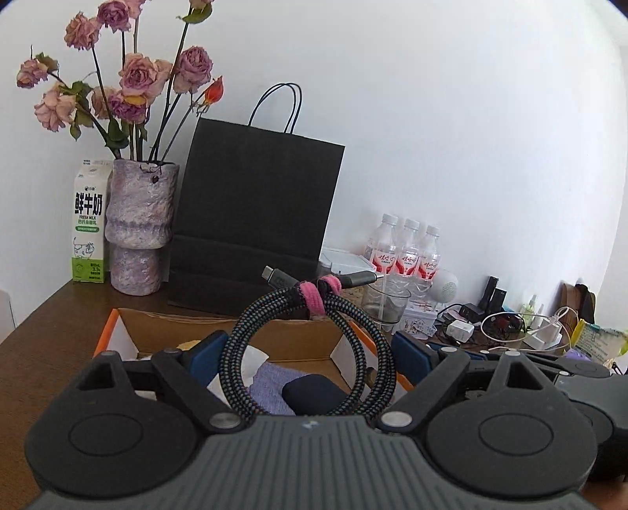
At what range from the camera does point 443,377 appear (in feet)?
0.253

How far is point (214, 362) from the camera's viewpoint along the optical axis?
12.5 centimetres

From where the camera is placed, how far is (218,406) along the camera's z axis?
6.5 centimetres

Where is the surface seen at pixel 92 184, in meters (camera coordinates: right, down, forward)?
(-0.396, -0.141, 0.407)

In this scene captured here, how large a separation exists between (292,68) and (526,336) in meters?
0.916

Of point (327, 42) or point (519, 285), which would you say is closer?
point (327, 42)

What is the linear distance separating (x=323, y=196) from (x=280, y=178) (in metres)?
0.078

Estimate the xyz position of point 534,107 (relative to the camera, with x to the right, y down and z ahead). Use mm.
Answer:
(700, -488, 622)

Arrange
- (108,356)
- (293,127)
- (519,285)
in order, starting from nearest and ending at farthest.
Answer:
(108,356)
(293,127)
(519,285)

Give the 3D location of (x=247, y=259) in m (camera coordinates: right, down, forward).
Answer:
(-0.109, -0.005, 0.493)

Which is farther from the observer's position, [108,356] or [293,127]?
[293,127]

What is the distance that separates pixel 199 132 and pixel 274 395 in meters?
0.408

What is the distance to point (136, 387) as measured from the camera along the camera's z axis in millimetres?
81

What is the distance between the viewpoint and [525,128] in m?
0.638

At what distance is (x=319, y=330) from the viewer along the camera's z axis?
16.39 inches

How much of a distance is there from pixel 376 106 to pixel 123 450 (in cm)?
66.4

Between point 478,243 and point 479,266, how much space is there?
73 millimetres

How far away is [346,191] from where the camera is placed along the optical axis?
60.5cm

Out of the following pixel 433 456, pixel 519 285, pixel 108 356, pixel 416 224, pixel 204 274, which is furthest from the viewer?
pixel 519 285

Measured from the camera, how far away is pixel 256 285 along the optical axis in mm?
508

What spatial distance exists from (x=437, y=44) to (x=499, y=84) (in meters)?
0.227

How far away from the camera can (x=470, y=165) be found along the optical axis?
25.25 inches

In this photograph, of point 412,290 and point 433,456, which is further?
point 412,290
